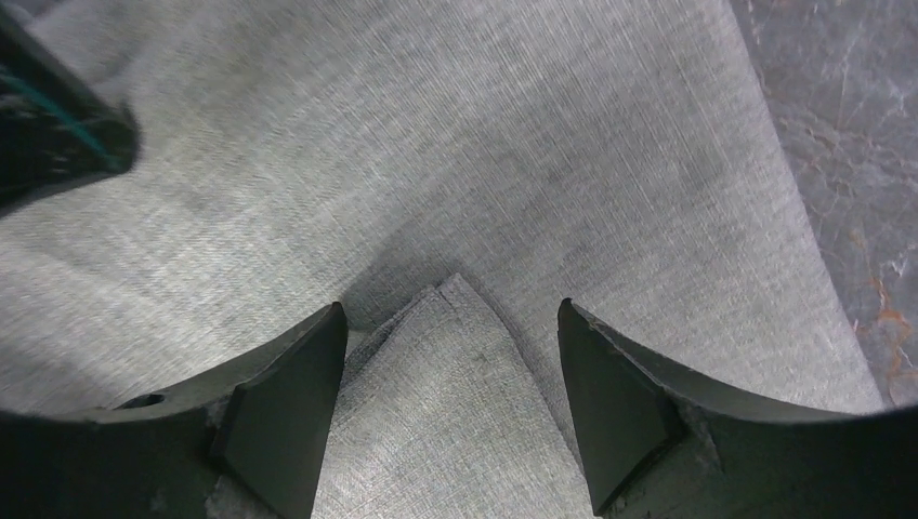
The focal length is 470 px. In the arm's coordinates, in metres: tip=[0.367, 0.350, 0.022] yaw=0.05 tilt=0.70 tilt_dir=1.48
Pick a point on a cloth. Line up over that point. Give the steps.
Cloth: pixel (524, 145)
Where the gripper would land: (448, 305)
Gap right in the picture ~ 0.025 m
Gap up in the picture ~ 0.053 m
Picture right, in the arm's axes = (cos(yaw), sin(yaw)) = (cos(0.05), sin(0.05)) = (0.999, 0.050)
Picture up, in the arm's axes = (-sin(yaw), cos(yaw)) = (-0.050, 0.999)
Move = gap right * picture right + gap up * picture up = 0.025 * (0.999, 0.050) + 0.053 * (-0.050, 0.999) = (0.022, 0.054) m
Goal = tip + move = (0.367, 0.350) + (0.022, 0.054) = (0.389, 0.404) m
Length of the move = sqrt(0.022**2 + 0.054**2) = 0.058 m
Lined up already (within 0.02 m)? 0.058 >= 0.02, so no
